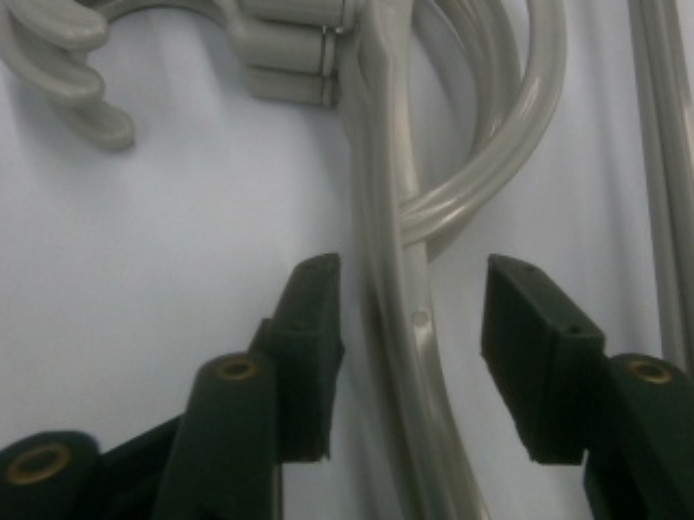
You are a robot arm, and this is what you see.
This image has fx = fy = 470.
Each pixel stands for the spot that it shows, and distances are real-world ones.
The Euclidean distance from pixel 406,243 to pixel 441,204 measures 1.1 centimetres.
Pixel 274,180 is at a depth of 13.8 centimetres.
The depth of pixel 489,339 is 9.2 centimetres.
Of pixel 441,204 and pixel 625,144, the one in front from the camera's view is pixel 441,204.
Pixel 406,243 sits 9.9 centimetres from the camera.
